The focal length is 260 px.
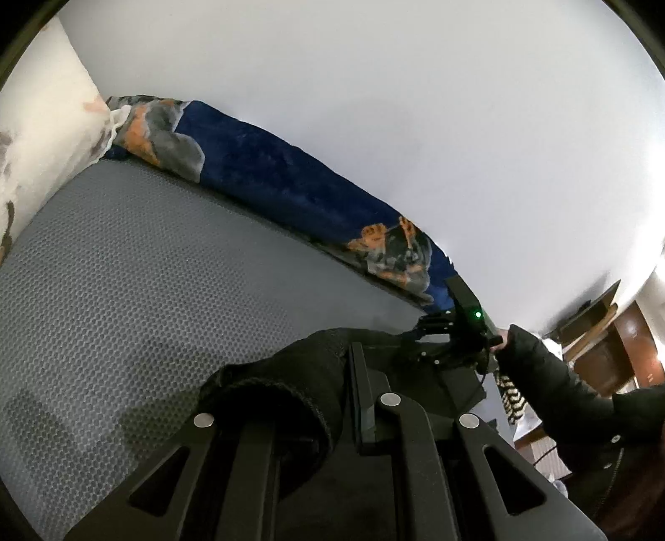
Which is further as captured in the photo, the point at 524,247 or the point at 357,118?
the point at 524,247

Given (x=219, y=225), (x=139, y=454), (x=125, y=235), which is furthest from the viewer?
(x=219, y=225)

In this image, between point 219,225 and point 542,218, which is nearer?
point 219,225

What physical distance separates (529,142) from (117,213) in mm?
692

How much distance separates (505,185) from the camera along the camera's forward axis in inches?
18.05

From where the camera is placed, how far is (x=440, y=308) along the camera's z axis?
1.878 ft

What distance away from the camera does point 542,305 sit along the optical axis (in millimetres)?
908

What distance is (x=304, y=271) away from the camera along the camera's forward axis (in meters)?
0.38

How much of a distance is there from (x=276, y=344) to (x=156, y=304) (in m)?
0.14

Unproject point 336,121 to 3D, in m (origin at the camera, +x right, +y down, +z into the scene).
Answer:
(0.006, -0.227, 0.352)

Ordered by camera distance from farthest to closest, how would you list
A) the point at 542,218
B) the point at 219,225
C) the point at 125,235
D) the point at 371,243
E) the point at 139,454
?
the point at 542,218 → the point at 371,243 → the point at 219,225 → the point at 125,235 → the point at 139,454

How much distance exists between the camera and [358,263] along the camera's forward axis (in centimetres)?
45.9

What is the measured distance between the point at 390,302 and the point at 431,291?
0.322ft

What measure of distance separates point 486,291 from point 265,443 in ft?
2.80

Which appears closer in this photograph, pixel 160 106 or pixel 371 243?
pixel 160 106

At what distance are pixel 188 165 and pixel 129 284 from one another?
0.17 metres

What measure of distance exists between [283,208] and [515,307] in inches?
38.47

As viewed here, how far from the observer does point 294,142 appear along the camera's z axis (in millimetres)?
368

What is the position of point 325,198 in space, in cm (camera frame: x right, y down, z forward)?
(-0.9, -10.2, 36.1)

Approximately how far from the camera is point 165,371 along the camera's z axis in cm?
17.4

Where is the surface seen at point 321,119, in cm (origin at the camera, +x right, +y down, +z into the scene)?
(-1.7, -22.7, 34.8)

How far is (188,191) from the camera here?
0.969 feet

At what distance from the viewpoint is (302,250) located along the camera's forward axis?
40.0 centimetres
